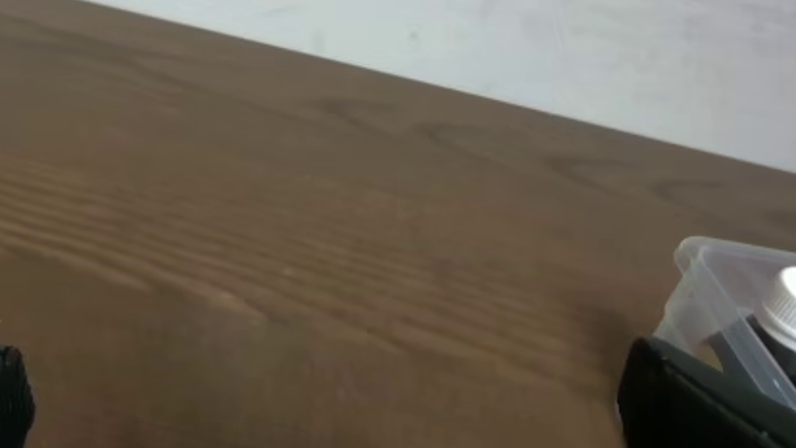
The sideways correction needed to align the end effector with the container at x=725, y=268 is 19 cm right.
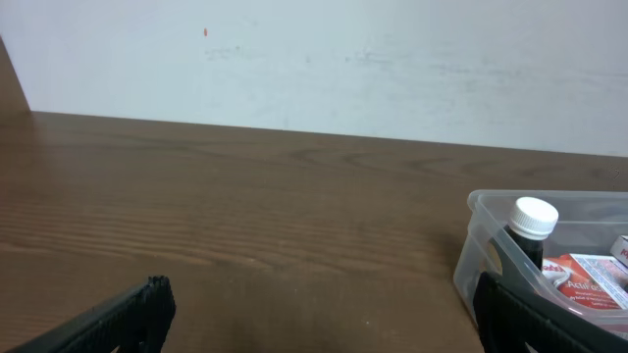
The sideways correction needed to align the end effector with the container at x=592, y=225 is 29 cm right.
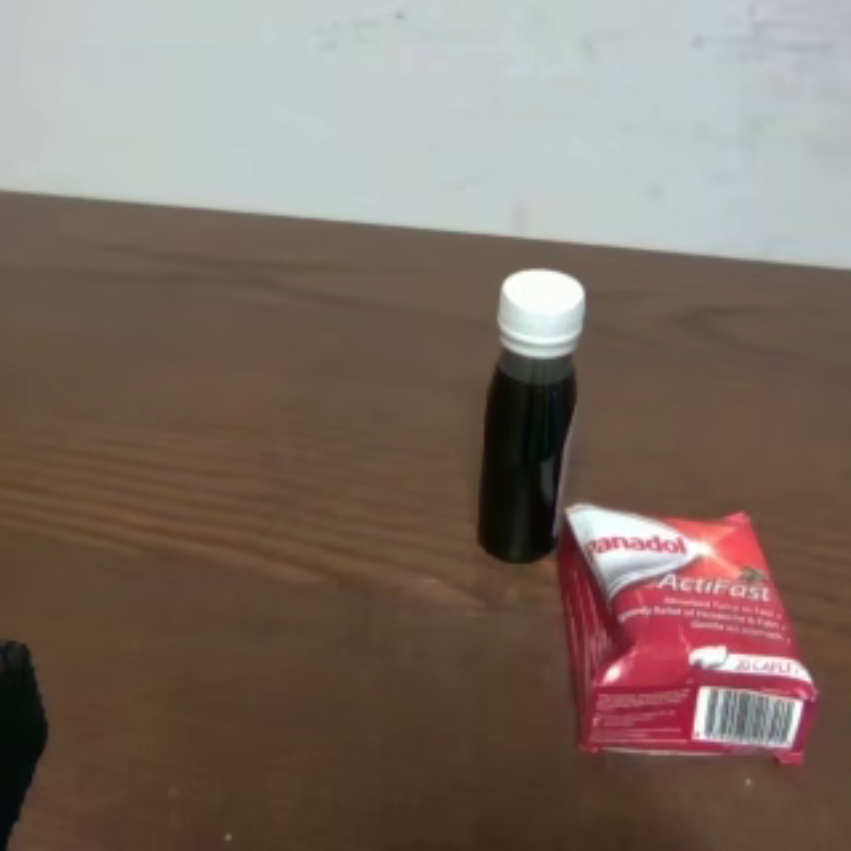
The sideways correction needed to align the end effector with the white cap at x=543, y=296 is 4 cm right.
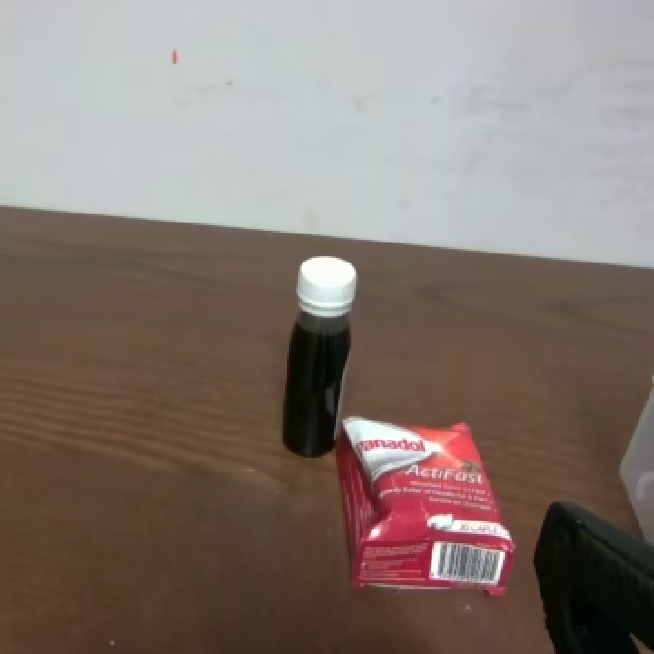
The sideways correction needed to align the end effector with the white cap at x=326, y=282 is 4 cm right.
